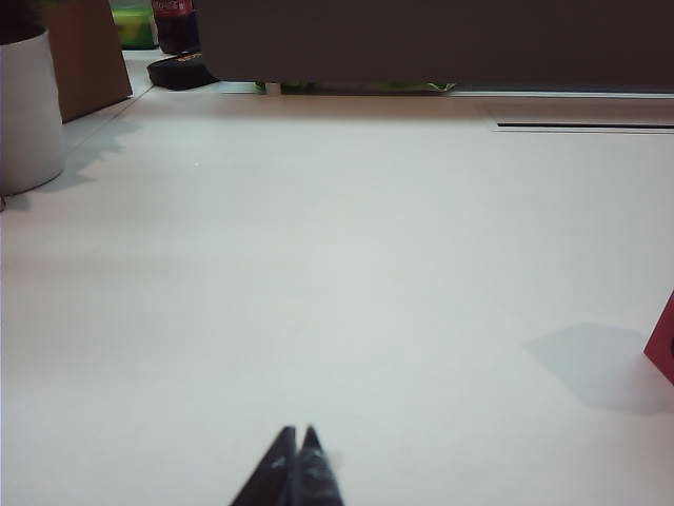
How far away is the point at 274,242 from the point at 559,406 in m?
0.25

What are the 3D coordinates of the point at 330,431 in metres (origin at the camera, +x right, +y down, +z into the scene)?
(-0.009, 0.096, 0.259)

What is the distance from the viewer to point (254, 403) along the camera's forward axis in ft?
0.90

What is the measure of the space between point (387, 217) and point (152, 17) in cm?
81.6

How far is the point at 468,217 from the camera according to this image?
452mm

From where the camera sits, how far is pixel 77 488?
0.23m

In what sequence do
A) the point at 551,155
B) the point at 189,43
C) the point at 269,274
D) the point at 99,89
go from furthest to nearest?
1. the point at 189,43
2. the point at 99,89
3. the point at 551,155
4. the point at 269,274

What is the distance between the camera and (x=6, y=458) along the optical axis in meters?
0.24

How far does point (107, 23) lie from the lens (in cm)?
66.7

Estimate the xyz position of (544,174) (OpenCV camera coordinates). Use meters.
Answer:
(0.220, -0.088, 0.531)

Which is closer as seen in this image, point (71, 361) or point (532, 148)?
point (71, 361)

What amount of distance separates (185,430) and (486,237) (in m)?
0.29

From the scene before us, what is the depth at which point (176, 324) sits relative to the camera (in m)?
0.33

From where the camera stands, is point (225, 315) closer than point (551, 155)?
Yes

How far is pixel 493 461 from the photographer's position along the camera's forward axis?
0.24 metres

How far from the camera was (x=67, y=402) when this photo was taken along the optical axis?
27.5 centimetres

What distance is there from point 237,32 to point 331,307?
534 millimetres
